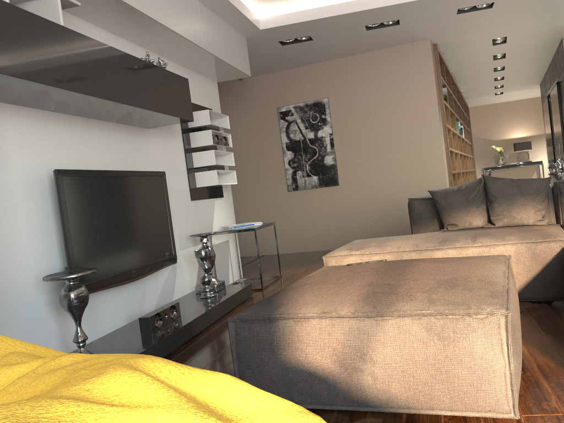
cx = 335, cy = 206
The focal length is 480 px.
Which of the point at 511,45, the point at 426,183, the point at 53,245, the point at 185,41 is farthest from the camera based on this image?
the point at 511,45

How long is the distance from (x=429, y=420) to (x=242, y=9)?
388cm

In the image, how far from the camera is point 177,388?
1.24 feet

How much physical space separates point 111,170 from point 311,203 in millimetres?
3784

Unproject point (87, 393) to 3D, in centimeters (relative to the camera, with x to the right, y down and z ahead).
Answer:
(-16, 12, 31)

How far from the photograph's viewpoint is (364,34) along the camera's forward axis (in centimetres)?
547

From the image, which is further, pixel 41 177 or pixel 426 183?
pixel 426 183

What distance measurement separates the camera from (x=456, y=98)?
29.0ft

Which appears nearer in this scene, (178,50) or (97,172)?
(97,172)

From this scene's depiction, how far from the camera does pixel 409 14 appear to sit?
4.97 meters

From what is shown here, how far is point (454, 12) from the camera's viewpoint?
5.09 m

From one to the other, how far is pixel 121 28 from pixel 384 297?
108 inches

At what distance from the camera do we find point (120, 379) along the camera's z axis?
1.07ft

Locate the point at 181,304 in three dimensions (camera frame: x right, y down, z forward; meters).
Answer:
(-1.15, 0.73, 3.61)

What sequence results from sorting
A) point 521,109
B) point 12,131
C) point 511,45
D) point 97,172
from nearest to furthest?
1. point 12,131
2. point 97,172
3. point 511,45
4. point 521,109

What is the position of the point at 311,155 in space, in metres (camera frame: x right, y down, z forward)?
(-0.32, -0.69, 6.53)

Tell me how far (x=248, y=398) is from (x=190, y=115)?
3.46m

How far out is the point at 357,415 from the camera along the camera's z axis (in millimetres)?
1765

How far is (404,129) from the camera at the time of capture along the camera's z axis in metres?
6.13

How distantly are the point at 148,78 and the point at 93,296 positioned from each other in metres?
1.39

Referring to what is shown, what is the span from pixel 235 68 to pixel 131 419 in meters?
4.74

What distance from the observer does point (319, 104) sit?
21.1 ft

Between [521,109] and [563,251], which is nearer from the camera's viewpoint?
[563,251]
